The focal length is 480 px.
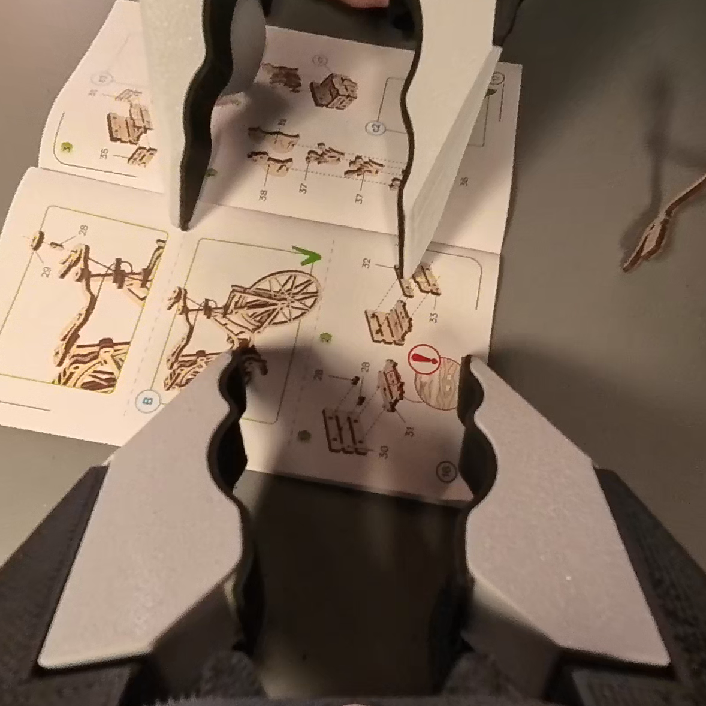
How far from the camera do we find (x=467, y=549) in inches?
2.85

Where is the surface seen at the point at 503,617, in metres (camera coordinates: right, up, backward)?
(0.021, -0.037, -0.063)

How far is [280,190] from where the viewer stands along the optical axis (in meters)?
0.18

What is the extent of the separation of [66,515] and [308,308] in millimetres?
99

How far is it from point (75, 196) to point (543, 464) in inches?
6.85

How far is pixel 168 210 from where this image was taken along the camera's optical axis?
16.7 centimetres

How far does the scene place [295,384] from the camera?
0.15m

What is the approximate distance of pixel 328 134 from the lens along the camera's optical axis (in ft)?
0.62

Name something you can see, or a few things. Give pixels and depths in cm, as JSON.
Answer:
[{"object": "open instruction booklet", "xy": [257, 281], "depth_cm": 16.5}]

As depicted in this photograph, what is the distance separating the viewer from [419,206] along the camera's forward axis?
0.15 metres

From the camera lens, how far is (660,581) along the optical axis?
6.7cm

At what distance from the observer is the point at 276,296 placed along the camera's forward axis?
163 millimetres

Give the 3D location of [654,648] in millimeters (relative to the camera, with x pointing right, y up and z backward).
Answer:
(39, -38, -58)
